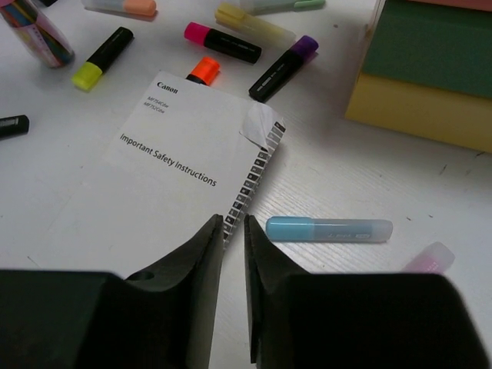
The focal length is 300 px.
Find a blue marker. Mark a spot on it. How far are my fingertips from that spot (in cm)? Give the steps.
Where the fingertips would meet: pixel (233, 222), depth ≈ 14.9 cm
Blue marker: pixel (282, 228), depth ≈ 28.8 cm
Forward = object depth - fingertip depth = 28.8 - 14.9 = 13.9 cm
Right of the fingertips ≈ 4.1 cm
Down from the fingertips ≈ 2.1 cm
Distance = √(forward² + right² + down²) = √(13.9² + 4.1² + 2.1²) = 14.6 cm
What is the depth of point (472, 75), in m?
0.24
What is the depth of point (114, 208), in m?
0.32
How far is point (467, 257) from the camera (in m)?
0.28
